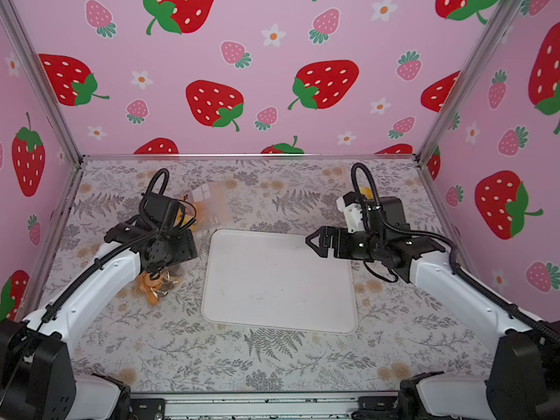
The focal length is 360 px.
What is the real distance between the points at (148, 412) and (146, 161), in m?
0.749
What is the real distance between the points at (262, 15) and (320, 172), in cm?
52.4
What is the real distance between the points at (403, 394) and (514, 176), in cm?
58.4
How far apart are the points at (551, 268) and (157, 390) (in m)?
0.880
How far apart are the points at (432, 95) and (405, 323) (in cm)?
67.2
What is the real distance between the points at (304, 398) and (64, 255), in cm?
71.2
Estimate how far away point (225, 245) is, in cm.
100.9
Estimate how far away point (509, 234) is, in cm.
88.7
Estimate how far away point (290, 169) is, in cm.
121.4
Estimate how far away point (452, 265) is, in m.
0.569
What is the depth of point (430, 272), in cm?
57.2
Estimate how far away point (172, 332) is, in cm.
87.4
